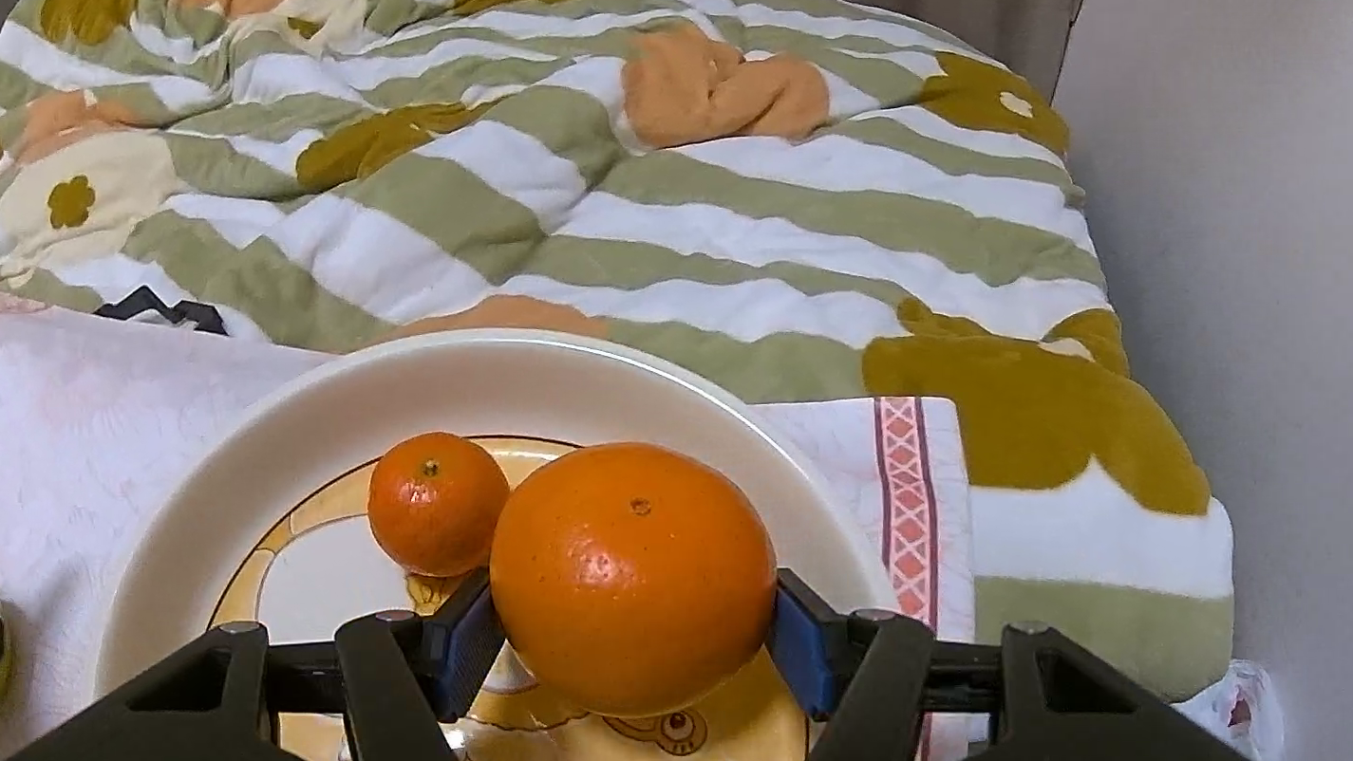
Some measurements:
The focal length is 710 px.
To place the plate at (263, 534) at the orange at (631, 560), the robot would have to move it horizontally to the right in the image.
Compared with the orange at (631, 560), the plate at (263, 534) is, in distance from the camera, farther.
